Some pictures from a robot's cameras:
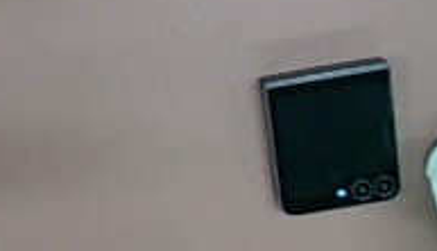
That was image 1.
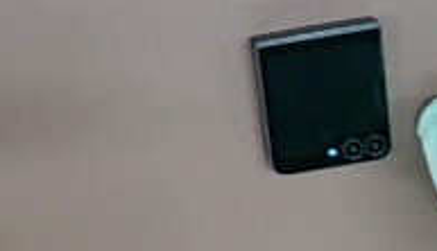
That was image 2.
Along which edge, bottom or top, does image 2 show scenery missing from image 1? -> Bottom
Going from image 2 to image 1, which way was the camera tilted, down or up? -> Up
